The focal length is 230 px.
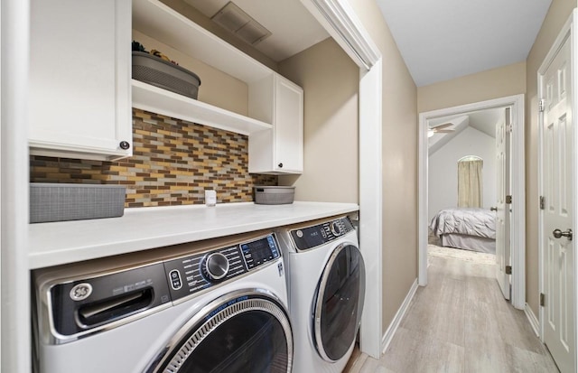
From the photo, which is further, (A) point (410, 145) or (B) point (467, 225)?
(B) point (467, 225)

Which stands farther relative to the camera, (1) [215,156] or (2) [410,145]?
(2) [410,145]

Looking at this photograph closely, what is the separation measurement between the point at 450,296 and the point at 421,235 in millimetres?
680

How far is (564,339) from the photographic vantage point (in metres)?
1.39

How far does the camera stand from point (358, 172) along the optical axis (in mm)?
1653

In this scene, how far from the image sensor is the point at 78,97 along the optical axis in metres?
0.83

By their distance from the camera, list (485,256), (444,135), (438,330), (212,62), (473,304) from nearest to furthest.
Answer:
(212,62)
(438,330)
(473,304)
(485,256)
(444,135)

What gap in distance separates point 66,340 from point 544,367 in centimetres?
248

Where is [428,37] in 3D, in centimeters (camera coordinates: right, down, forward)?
(118, -126, 195)

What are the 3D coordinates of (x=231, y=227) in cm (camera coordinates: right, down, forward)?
(-19, 13, 75)

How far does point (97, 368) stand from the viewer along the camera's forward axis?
44 centimetres

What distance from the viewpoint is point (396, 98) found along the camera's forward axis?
1979mm

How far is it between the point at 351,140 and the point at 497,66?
2.00 meters

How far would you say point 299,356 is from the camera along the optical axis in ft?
3.21

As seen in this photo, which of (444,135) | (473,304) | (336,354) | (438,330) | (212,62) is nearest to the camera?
(336,354)

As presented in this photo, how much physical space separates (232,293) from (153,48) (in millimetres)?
1389

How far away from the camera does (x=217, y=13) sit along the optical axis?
1527 mm

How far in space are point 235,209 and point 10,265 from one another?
1144 mm

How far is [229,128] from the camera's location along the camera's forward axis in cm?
170

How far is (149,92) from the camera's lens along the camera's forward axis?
1086mm

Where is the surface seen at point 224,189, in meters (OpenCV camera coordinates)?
(-0.48, 0.02, 1.71)

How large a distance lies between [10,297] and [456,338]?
242 cm

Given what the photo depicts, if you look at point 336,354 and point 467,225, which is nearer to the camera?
point 336,354
